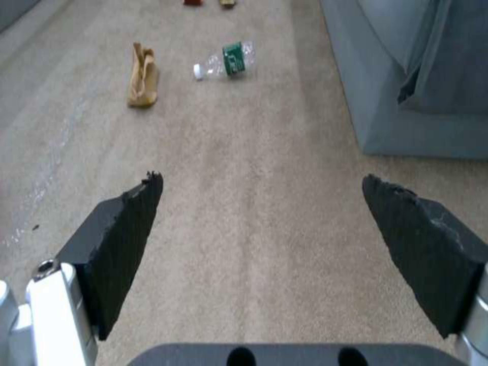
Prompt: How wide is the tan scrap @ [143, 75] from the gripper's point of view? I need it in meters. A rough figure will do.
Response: 0.07

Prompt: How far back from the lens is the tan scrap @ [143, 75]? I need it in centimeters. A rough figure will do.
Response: 69

